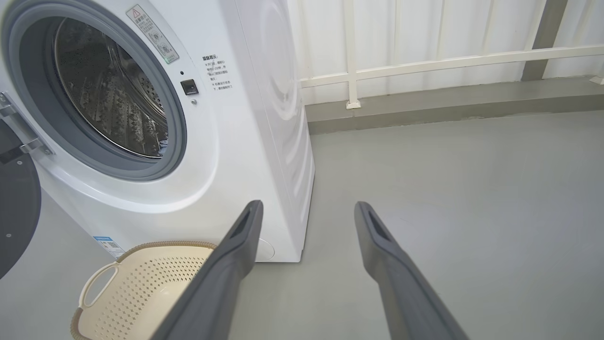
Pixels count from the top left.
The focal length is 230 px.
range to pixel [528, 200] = 63 centimeters
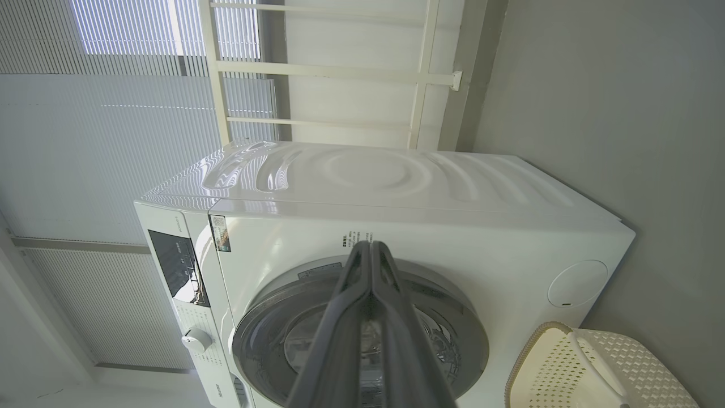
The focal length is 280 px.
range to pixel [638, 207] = 44 centimeters
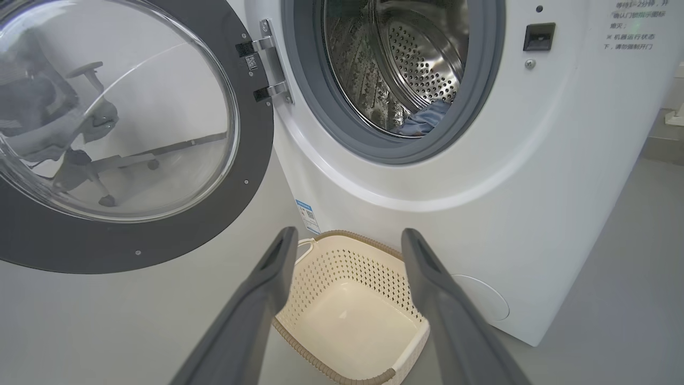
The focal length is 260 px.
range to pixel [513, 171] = 28 centimeters
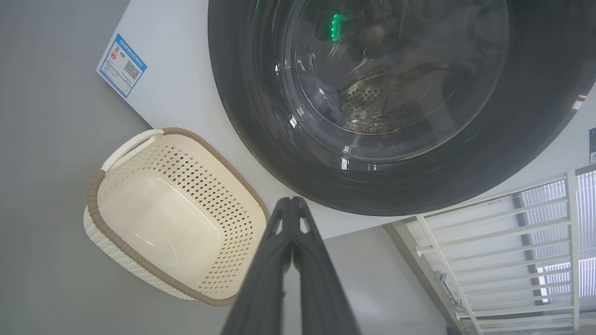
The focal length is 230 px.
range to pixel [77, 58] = 44 centimeters
